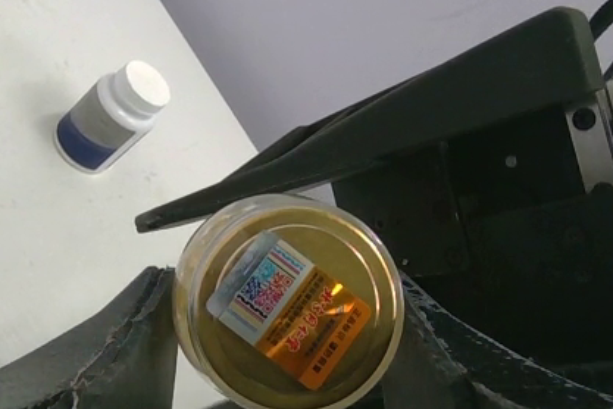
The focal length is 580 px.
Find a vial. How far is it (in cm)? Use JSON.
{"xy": [116, 111], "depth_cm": 39.9}
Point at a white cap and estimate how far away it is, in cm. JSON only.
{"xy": [140, 89], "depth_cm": 39.6}
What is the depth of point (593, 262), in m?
0.146
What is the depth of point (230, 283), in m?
0.101
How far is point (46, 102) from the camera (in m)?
0.443
